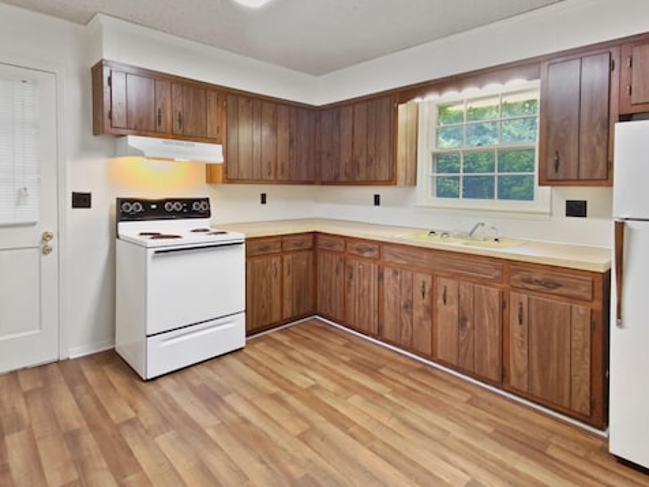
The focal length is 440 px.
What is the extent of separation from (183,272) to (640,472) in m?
2.77

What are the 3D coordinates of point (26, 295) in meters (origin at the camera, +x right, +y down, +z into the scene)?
(-2.09, 0.36, 2.96)

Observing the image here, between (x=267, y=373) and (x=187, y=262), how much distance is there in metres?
0.97

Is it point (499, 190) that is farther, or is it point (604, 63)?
point (499, 190)

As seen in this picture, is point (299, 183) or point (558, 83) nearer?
point (558, 83)

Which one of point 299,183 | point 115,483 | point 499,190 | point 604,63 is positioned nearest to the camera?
point 115,483

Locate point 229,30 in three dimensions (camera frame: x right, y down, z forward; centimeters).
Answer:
(-70, -155, 332)

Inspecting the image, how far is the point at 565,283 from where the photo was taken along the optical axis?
2548 millimetres

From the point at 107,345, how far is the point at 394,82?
3.20 meters

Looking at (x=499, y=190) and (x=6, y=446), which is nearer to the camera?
(x=6, y=446)

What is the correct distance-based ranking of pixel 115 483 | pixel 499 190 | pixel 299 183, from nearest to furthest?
pixel 115 483
pixel 499 190
pixel 299 183

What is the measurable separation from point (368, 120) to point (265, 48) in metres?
1.08

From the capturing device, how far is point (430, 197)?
13.2 ft

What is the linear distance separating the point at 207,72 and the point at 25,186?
1631 millimetres

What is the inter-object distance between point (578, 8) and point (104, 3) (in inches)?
114

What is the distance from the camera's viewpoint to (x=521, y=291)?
2.74 m

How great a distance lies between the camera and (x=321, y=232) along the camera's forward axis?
4.12 meters

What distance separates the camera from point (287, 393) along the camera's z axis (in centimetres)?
275

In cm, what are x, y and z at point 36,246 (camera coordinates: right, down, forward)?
(-203, 2, 299)

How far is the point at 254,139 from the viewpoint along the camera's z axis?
4.05m

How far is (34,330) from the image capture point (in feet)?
9.84

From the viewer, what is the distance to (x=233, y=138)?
12.7 feet

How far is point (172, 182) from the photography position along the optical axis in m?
3.69
